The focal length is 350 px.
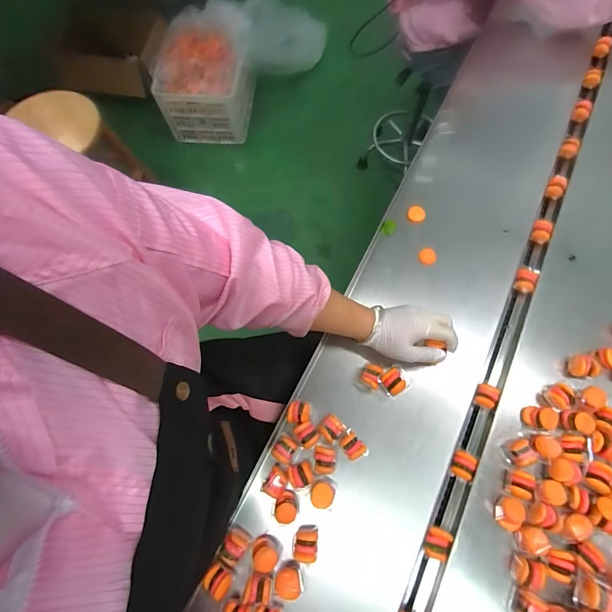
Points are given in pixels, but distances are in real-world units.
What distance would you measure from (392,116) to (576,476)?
4.616 feet

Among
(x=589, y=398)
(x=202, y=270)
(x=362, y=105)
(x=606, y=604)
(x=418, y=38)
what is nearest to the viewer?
(x=202, y=270)

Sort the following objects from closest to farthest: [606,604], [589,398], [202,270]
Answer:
1. [202,270]
2. [606,604]
3. [589,398]

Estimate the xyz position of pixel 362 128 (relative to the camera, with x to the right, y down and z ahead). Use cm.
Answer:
(27.2, -84.7, 162.6)

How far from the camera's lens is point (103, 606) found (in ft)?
0.748

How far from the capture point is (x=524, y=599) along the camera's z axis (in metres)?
0.422

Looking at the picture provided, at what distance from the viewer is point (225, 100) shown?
1.364 m

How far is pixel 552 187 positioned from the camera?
60.3 cm

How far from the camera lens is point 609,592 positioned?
394 millimetres

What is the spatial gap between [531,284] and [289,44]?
4.604ft

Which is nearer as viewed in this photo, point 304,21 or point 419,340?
point 419,340

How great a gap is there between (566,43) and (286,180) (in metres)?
1.096

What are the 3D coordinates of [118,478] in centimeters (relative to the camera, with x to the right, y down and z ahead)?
(-12.5, 11.5, 24.1)

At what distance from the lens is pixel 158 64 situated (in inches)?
57.07

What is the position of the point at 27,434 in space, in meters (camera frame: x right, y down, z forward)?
(-0.143, 0.066, 0.185)

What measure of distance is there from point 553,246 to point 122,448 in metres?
1.339

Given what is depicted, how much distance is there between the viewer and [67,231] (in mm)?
212

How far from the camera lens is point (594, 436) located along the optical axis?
0.470 metres

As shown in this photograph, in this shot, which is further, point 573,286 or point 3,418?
point 573,286

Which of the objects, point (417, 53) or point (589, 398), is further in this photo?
point (417, 53)

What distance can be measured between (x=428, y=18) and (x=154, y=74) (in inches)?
43.97

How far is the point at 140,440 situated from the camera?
246 millimetres

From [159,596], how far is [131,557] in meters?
0.189
